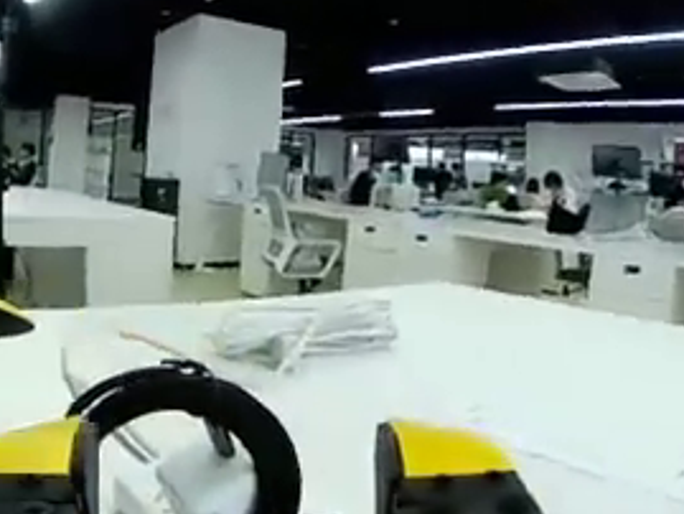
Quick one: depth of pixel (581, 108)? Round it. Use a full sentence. In camera coordinates, pixel (581, 108) has a depth of 4.96 m.
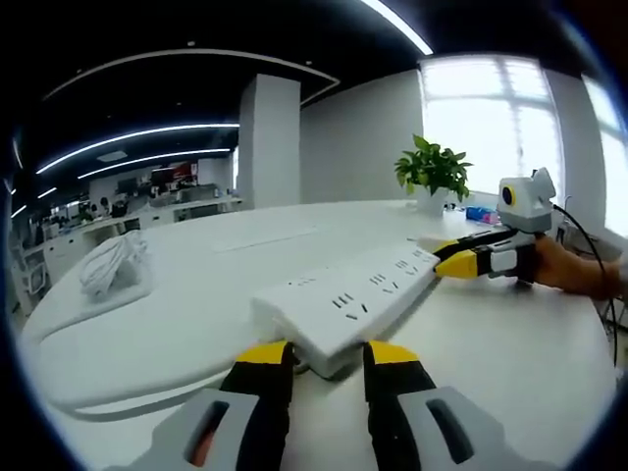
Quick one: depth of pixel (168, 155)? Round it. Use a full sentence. In camera coordinates, pixel (168, 155) has a depth of 3.80 m.
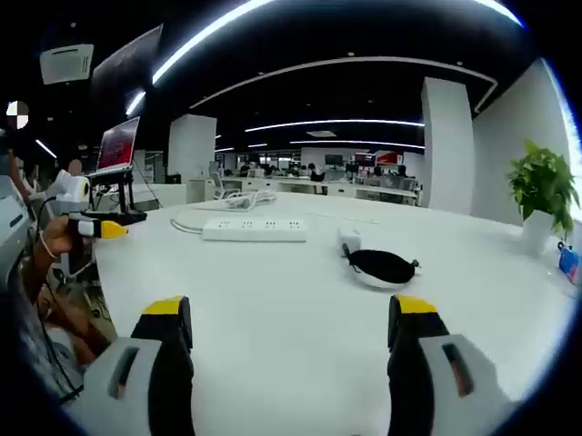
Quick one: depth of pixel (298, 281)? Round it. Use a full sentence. In camera coordinates, pixel (298, 281) has a depth of 0.23 m.
